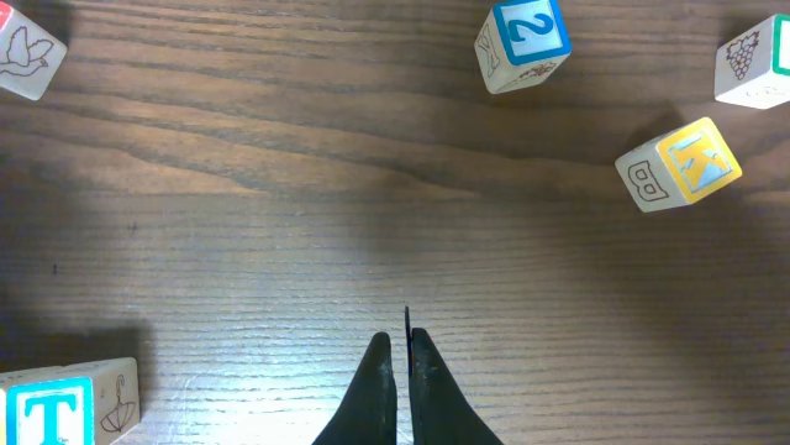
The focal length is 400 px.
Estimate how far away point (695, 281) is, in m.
0.198
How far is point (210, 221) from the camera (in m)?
0.186
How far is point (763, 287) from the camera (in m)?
0.200
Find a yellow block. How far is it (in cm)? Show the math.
Pixel: (698, 158)
Opposite edges: (680, 129), (716, 189)
Size in pixels = sqrt((716 - 680)^2 + (189 - 129)^2) = 70 px
Real size: about 3.0 cm
Depth = focal length * real size / size in pixels = 400 * 3.0 / 70 = 17.1 cm
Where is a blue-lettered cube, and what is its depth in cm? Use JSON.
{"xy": [72, 403], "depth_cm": 14.6}
